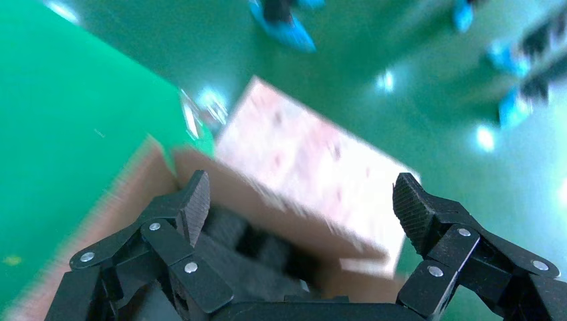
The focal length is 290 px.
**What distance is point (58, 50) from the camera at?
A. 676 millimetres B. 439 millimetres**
B

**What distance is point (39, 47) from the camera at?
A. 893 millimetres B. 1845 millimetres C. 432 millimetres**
C

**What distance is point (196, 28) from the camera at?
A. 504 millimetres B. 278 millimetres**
A

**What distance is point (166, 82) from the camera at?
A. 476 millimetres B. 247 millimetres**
A

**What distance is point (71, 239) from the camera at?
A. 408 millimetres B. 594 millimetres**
A

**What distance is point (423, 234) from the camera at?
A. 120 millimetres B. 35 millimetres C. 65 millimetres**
A

